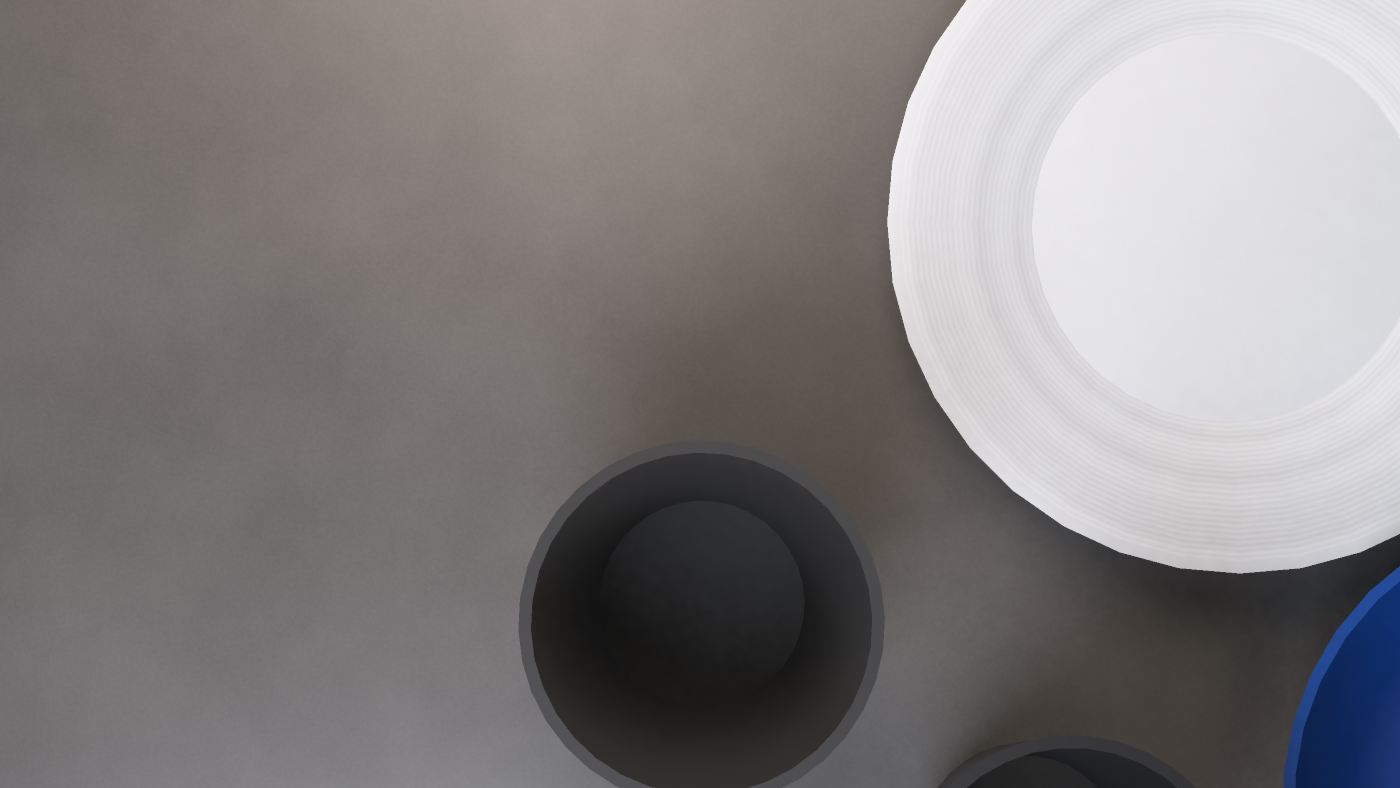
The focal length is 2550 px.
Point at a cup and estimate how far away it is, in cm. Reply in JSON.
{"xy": [701, 620], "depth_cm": 68.6}
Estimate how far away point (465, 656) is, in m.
0.690
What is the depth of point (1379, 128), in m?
0.688
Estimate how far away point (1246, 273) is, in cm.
68.7
